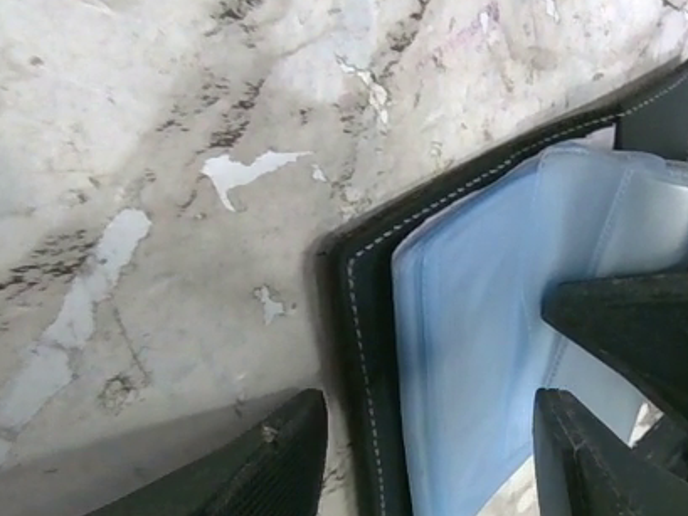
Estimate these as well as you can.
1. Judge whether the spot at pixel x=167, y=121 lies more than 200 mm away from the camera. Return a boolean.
False
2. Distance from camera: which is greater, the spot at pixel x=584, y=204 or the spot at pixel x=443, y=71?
The spot at pixel x=584, y=204
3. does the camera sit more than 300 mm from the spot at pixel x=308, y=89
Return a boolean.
False
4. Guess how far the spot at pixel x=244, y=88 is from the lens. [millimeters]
Approximately 120 mm
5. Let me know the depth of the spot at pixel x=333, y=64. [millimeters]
Approximately 130 mm
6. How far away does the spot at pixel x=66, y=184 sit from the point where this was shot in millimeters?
Approximately 105 mm
